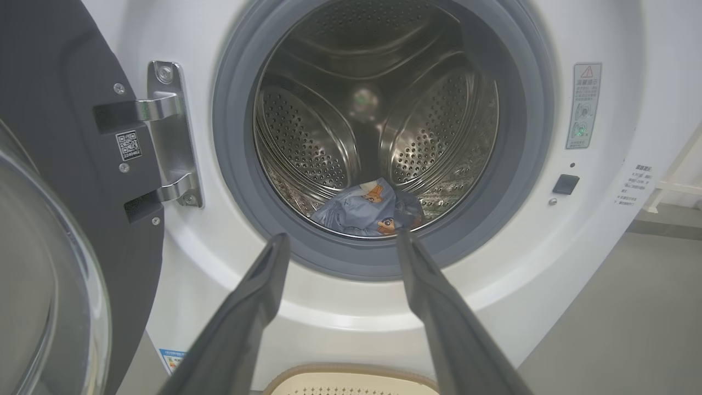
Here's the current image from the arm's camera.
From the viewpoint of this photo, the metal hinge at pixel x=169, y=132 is 22.5 centimeters away.
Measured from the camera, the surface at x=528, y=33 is 20.7 centimeters away.
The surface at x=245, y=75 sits 22.2 centimeters from the camera.
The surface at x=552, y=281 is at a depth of 32.6 centimeters.
